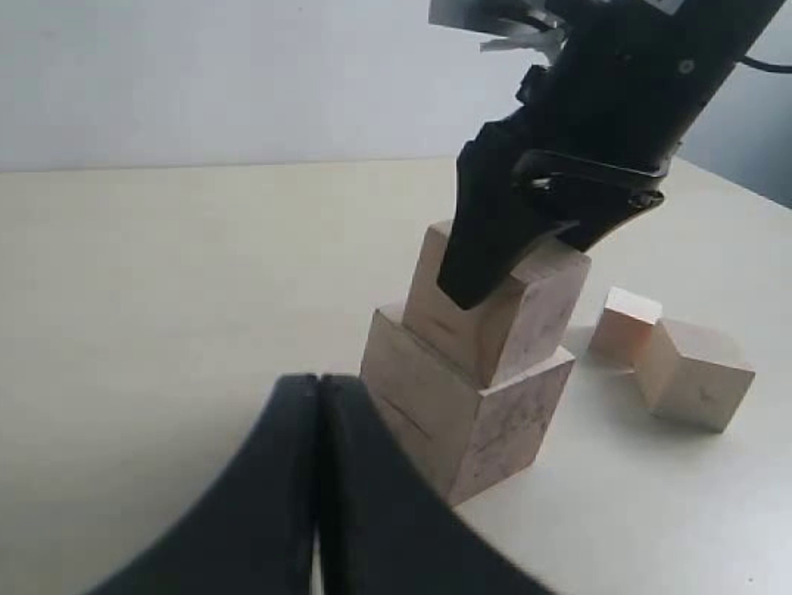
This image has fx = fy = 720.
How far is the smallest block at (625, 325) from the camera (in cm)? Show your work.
Physical size ≈ 5.2 cm
Edge pixels: (613, 360), (637, 295)
Size in pixels = sqrt((637 - 613)^2 + (360 - 295)^2) = 69 px
Distance from the camera = focal length * physical size / size in pixels = 720 * 5.2 / 69 = 54.3 cm
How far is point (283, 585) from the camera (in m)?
0.062
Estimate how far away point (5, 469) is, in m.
0.364
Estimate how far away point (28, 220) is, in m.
0.598
